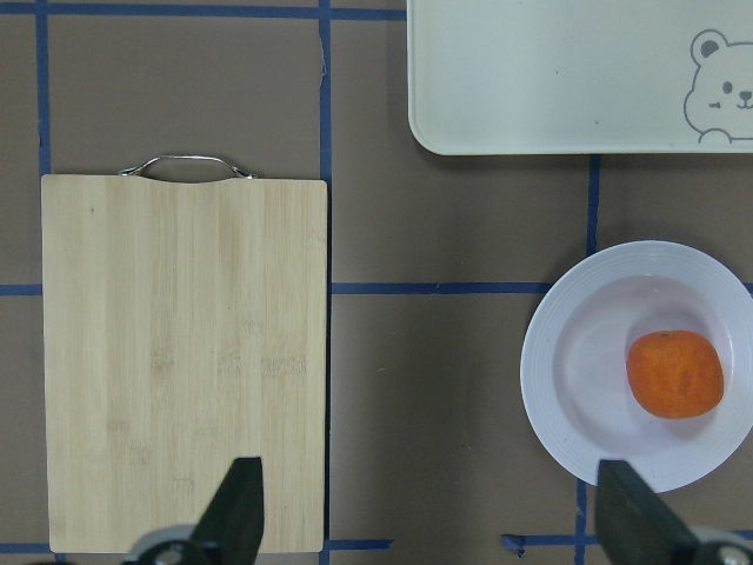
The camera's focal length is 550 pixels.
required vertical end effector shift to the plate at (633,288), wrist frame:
1.8 cm up
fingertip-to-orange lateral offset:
22.3 cm right
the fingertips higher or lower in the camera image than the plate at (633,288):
lower
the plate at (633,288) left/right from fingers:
20.8 cm right
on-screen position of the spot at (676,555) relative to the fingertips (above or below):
below
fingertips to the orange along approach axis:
27.4 cm
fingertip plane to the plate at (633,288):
32.4 cm
